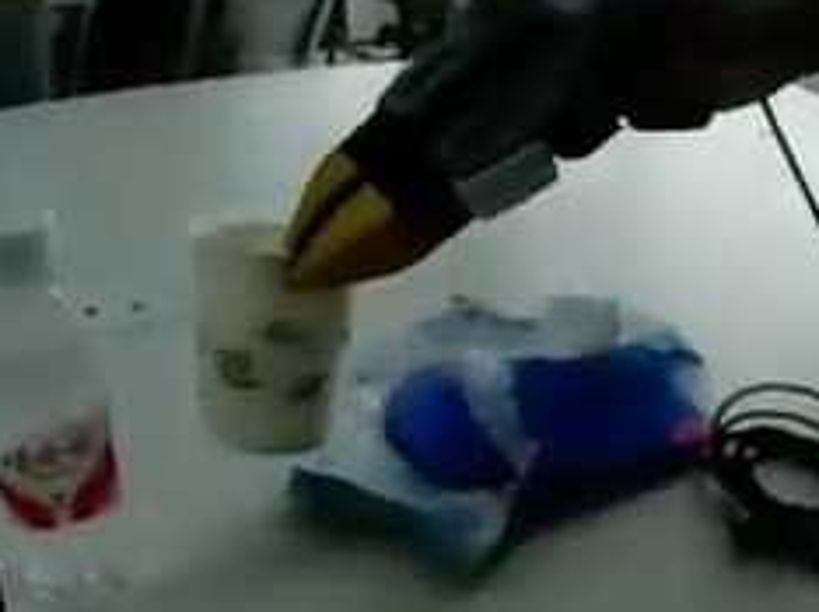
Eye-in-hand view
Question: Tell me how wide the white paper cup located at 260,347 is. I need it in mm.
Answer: 59 millimetres

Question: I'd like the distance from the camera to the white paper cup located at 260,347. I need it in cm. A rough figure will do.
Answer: 27 centimetres

